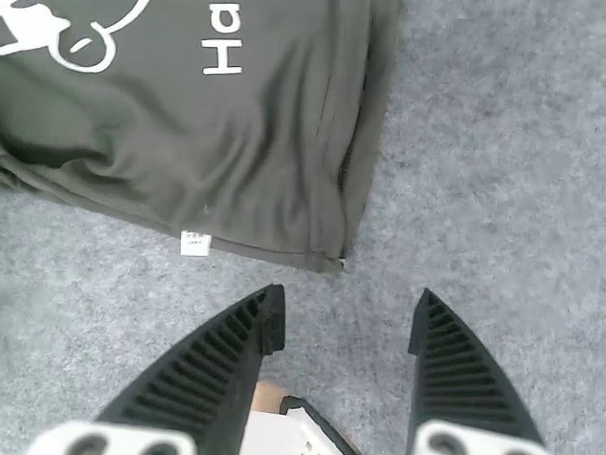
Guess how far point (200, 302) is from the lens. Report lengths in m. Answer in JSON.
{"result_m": 0.253}
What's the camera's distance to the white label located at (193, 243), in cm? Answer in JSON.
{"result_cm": 24.6}
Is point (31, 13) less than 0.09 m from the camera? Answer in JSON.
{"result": false}
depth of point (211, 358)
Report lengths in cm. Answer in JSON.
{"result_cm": 9.9}
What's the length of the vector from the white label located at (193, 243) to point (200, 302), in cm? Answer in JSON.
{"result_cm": 3.5}
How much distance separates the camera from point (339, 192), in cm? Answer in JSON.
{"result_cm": 23.8}
